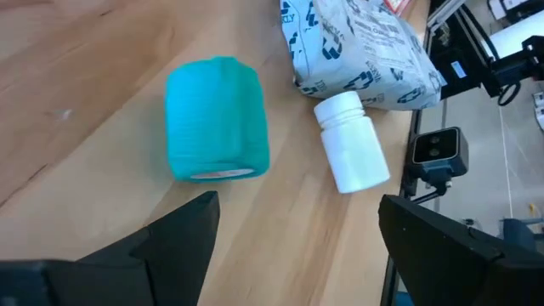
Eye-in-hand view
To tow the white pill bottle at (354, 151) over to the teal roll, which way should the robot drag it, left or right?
left
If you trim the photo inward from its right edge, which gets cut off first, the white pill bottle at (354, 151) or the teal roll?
the white pill bottle
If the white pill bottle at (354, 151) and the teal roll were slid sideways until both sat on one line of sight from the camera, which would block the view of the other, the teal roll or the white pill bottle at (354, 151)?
the teal roll
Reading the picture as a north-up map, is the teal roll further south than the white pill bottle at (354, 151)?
no
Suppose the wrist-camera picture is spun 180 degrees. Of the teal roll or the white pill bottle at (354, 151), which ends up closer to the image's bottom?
the teal roll
